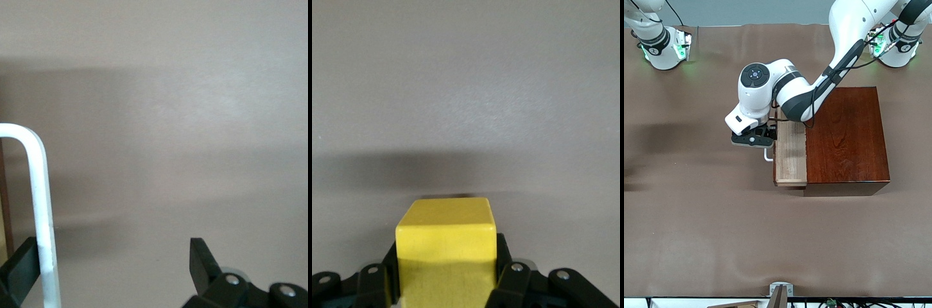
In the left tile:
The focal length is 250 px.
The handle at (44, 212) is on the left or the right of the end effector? left
